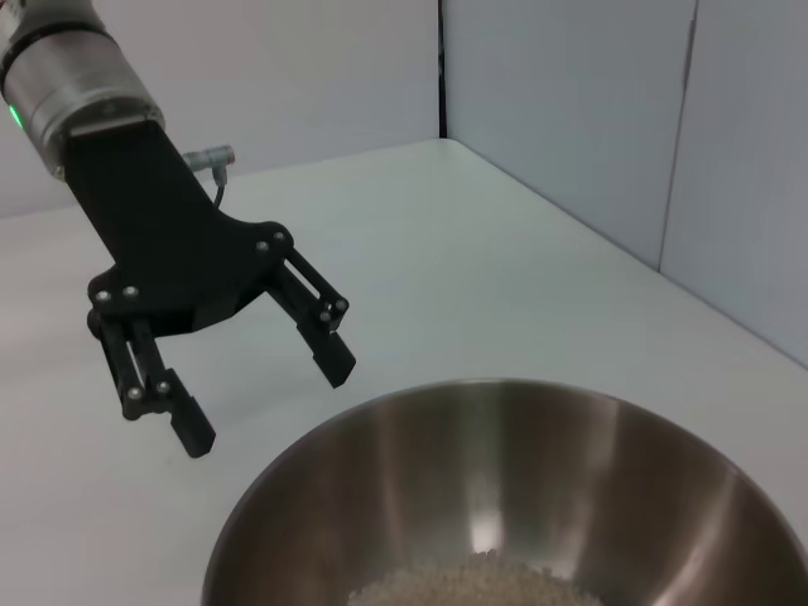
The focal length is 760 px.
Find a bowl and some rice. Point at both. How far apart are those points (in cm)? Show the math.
Bowl: at (571, 480), depth ≈ 37.3 cm
Rice: at (484, 581), depth ≈ 36.7 cm
Difference across the image ≈ 6.3 cm
Depth difference = 37.3 − 36.7 = 0.6 cm
Total distance = √(difference across the image² + depth difference²) = √(6.3² + 0.6²) = 6.3 cm
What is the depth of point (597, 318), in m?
0.585
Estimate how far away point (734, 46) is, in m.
0.509
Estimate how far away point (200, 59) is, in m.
0.781
